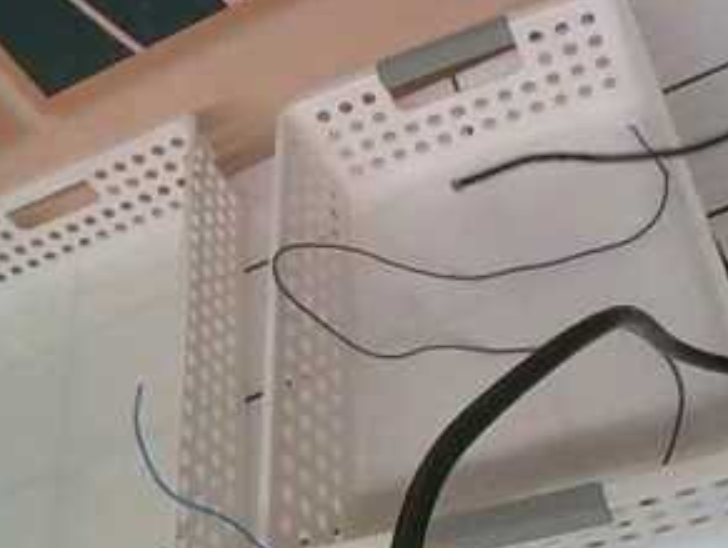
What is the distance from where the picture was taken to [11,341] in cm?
69.7

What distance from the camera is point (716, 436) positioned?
437mm

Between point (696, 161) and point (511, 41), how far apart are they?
121 mm

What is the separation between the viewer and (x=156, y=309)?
0.65 m

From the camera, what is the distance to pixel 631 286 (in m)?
0.50

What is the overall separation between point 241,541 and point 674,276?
0.26m

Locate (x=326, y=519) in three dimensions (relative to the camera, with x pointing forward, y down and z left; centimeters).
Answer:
(46.6, 11.4, 1.7)

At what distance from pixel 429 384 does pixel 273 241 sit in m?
0.11

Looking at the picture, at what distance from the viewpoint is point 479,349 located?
0.52m

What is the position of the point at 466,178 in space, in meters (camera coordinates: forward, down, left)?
(0.599, -0.058, -0.063)

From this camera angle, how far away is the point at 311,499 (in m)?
0.46

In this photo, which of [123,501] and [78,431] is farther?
[78,431]

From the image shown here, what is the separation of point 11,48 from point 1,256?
0.15 metres

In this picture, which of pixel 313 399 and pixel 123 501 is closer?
pixel 313 399

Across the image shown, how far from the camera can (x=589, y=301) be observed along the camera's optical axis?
50.9cm

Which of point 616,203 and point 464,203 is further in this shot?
point 464,203

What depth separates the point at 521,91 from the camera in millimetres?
570
